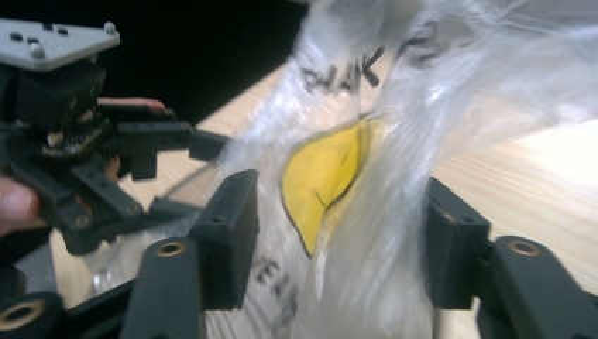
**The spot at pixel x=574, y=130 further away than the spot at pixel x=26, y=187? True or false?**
true

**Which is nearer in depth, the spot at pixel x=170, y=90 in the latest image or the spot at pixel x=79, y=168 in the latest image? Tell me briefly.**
The spot at pixel x=79, y=168 in the latest image is nearer the lens.

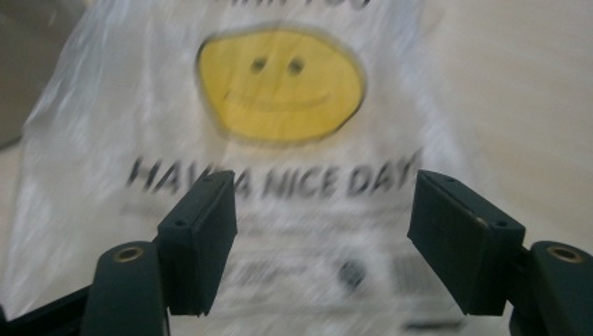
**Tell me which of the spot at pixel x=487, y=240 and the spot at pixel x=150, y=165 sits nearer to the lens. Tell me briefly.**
That would be the spot at pixel x=487, y=240.

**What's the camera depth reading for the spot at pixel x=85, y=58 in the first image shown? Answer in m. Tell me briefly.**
Somewhere near 0.182 metres.

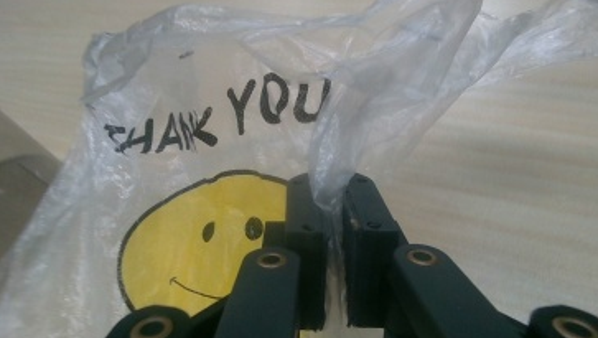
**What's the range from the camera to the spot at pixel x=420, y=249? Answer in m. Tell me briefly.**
It's 0.078 metres away.

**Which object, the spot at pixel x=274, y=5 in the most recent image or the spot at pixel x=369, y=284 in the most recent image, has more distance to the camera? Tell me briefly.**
The spot at pixel x=274, y=5 in the most recent image, I'd say.

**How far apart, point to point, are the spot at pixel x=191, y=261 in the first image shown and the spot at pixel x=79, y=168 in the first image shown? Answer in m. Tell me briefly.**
About 0.142 metres apart.

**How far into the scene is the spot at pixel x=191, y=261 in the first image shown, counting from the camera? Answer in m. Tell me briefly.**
Around 0.063 metres.

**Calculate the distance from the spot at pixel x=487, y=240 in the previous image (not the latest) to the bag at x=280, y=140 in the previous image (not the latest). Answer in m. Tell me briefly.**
Estimated: 0.111 metres.

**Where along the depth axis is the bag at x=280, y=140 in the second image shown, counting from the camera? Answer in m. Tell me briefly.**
Somewhere near 0.161 metres.

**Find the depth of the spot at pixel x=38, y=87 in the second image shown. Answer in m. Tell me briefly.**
I'd estimate 0.171 metres.

